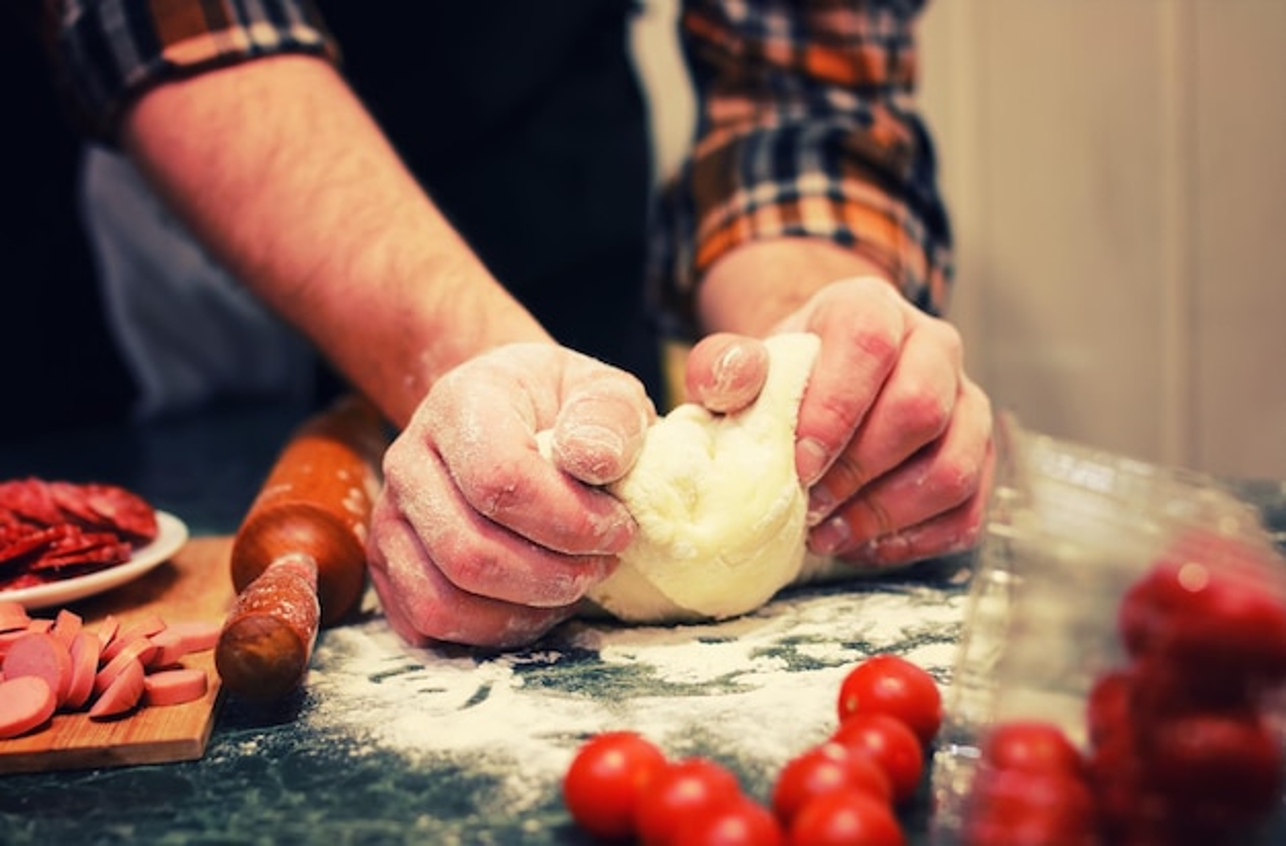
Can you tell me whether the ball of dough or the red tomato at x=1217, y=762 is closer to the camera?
the red tomato
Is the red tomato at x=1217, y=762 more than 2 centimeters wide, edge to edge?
yes
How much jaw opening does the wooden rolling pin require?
7.0 centimeters
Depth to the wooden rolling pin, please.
100.9 centimeters
